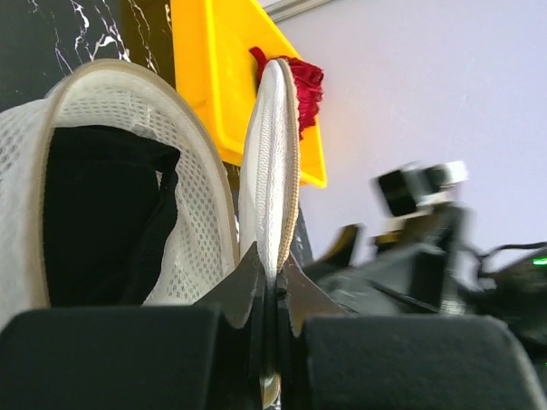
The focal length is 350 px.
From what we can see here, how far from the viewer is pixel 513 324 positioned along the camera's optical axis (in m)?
0.26

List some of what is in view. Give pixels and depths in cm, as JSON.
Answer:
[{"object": "black bra", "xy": [95, 217], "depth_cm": 22.8}]

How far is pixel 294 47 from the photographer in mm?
711

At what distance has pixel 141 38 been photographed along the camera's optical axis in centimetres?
36.5

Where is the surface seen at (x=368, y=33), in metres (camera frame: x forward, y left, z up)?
(0.657, -0.179, 0.323)

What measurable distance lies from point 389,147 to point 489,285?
45.5cm

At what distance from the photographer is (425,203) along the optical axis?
295 millimetres

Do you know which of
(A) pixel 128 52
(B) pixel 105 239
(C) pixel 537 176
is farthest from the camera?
(C) pixel 537 176

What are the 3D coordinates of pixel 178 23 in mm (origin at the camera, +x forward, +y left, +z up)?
(405, 109, 210)

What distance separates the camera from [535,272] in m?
0.26

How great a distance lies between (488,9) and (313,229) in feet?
1.69

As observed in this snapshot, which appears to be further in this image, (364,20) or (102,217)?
(364,20)

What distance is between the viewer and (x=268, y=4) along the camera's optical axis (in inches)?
27.11

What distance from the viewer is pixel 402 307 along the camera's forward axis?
0.699ft

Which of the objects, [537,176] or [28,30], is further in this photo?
[537,176]

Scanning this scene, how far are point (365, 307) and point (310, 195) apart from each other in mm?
583

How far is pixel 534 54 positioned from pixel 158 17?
594 millimetres

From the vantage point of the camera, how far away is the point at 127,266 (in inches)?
9.34
